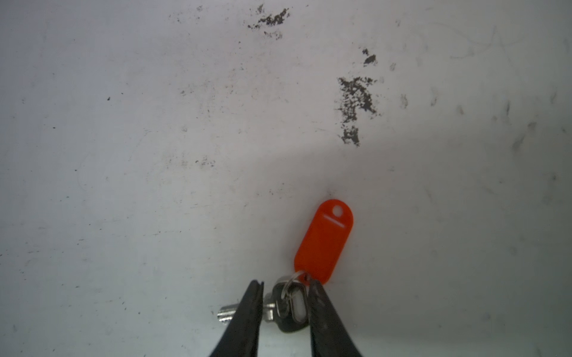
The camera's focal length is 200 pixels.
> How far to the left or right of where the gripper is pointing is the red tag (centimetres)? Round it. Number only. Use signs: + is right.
2
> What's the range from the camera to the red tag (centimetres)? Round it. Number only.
12
